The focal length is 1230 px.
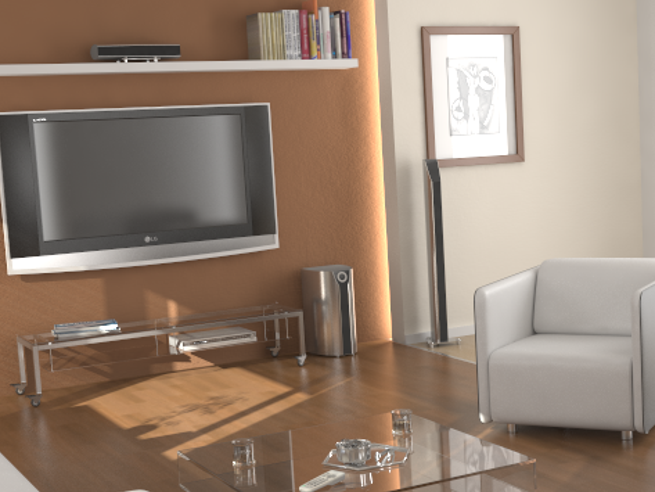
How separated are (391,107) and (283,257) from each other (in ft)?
3.77

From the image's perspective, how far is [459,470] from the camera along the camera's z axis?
3.86m

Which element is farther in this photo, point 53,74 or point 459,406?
point 53,74

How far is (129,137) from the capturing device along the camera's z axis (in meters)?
7.13

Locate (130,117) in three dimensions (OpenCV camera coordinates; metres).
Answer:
(-1.10, -0.73, 7.12)

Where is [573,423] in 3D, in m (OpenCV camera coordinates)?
(1.06, 0.76, 5.19)

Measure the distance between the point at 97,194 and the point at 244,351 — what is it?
4.36ft

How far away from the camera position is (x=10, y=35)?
691cm

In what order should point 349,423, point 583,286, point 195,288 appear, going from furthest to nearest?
point 195,288 > point 583,286 > point 349,423

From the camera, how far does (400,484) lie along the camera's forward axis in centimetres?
376

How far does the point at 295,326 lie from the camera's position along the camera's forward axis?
775cm

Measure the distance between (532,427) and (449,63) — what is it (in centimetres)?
305

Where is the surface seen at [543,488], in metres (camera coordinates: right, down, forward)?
(0.82, 0.92, 4.58)

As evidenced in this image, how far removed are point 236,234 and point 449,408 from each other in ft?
6.67

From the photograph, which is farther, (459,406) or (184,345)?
(184,345)

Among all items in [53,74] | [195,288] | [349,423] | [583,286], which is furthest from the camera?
[195,288]

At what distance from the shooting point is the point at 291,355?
7.67 meters

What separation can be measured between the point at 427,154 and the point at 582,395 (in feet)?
9.63

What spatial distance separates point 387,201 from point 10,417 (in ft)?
8.86

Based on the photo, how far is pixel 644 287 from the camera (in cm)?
510

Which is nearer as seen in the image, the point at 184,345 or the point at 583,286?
the point at 583,286

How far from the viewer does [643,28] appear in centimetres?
839

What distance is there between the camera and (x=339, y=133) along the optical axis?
779cm
